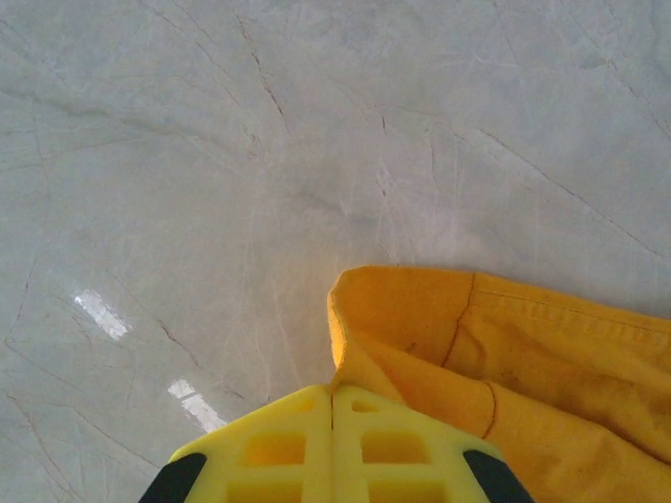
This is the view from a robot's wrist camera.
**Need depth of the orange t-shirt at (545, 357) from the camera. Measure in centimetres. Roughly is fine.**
around 17 centimetres

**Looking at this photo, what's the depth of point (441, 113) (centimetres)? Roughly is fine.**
around 17 centimetres

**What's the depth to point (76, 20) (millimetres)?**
around 152 millimetres

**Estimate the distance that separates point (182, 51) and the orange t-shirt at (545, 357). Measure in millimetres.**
around 190 millimetres

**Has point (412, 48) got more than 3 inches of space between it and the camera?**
yes

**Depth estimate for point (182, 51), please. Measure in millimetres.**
around 156 millimetres

